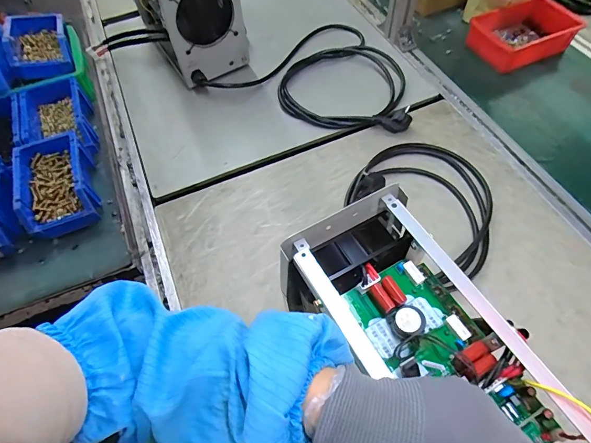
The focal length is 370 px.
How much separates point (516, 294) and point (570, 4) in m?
0.799

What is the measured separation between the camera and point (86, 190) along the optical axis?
1.929ft

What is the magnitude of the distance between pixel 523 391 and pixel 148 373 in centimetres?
28.5

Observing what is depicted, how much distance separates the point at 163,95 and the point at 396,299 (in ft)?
2.258

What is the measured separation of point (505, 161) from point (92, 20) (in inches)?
41.35

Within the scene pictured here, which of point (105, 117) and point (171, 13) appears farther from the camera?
point (105, 117)

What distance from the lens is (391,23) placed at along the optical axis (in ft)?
2.712

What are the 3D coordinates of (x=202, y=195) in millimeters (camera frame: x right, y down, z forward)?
(-165, -46, 664)

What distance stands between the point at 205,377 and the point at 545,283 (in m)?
0.518

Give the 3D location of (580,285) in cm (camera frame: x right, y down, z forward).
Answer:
(41.0, 9.2, 53.9)

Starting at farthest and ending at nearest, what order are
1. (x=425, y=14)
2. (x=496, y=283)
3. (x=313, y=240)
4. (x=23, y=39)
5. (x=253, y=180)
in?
(x=425, y=14), (x=23, y=39), (x=253, y=180), (x=496, y=283), (x=313, y=240)

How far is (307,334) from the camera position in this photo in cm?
22.5

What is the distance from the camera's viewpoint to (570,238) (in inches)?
22.78

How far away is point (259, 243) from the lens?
60.6 cm

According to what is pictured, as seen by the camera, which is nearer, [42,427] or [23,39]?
[42,427]

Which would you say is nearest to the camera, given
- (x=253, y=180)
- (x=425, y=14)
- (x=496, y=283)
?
(x=496, y=283)

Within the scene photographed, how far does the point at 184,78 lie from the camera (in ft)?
2.672

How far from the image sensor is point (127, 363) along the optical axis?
244mm

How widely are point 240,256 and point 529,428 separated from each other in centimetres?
42.1

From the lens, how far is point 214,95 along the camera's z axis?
792 millimetres

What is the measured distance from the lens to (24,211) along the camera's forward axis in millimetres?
574

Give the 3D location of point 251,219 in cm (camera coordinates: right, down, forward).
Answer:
(-7.4, -0.3, 63.1)
